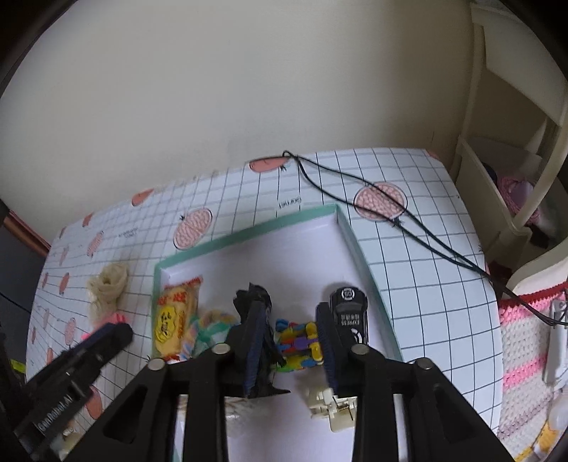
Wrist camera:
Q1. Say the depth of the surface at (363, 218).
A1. Around 0.237 metres.

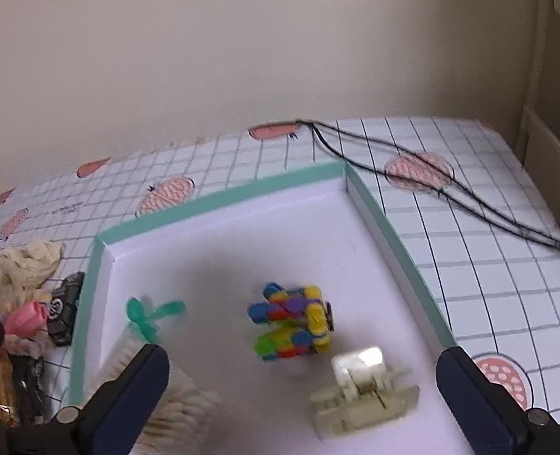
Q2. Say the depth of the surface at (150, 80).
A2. Around 0.393 metres.

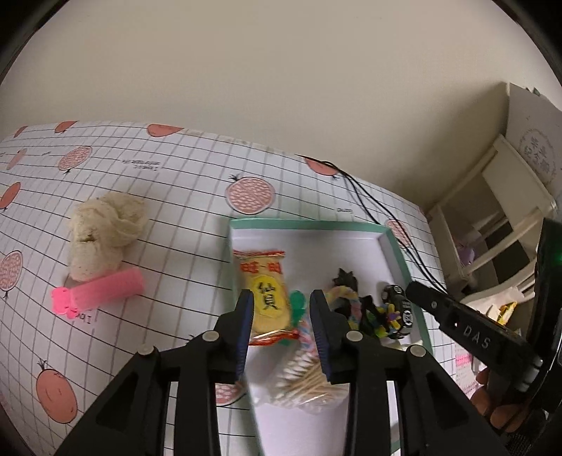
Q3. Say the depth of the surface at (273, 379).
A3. Around 0.143 metres.

